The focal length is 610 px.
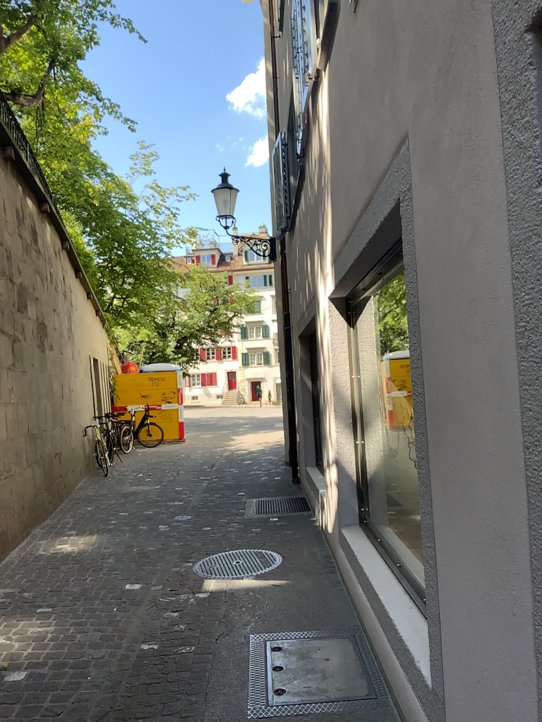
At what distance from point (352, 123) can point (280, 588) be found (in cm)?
305

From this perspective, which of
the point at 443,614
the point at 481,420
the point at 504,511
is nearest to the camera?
the point at 504,511

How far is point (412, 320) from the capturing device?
6.95 feet

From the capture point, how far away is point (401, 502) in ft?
11.8

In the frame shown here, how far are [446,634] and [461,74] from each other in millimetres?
1528

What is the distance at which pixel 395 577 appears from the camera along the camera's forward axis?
2.93 m

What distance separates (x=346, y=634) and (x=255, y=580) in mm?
1204

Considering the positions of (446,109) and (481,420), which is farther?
(446,109)

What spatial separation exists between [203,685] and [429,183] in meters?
2.56

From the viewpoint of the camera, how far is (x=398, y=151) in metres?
2.09

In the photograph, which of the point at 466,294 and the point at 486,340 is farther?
the point at 466,294

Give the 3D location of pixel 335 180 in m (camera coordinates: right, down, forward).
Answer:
(0.42, -1.17, 3.98)

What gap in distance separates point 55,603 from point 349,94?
3.71 metres

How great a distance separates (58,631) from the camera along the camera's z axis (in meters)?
3.75

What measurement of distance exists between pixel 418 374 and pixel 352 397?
117 inches

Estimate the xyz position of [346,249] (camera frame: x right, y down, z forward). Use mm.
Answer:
(414, -612, 3341)

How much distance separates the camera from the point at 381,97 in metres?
2.27

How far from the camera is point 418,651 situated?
216 cm

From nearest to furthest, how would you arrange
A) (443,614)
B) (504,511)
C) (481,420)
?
(504,511) < (481,420) < (443,614)

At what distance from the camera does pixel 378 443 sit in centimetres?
434

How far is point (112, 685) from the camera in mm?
3087

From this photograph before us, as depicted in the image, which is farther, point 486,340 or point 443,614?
point 443,614

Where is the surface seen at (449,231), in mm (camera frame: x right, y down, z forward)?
(471, -341, 1610)
